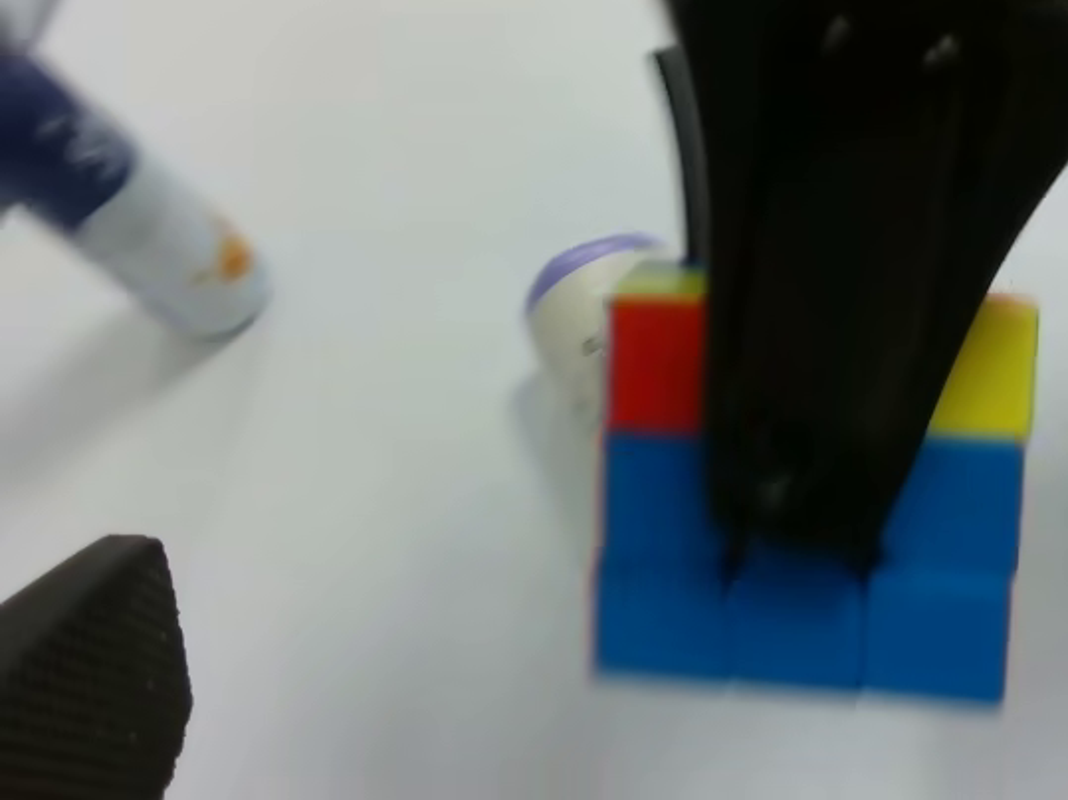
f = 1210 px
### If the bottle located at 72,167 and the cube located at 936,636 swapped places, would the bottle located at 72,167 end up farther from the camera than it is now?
no

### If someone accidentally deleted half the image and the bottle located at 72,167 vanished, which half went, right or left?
left

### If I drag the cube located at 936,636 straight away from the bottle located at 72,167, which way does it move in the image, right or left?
right

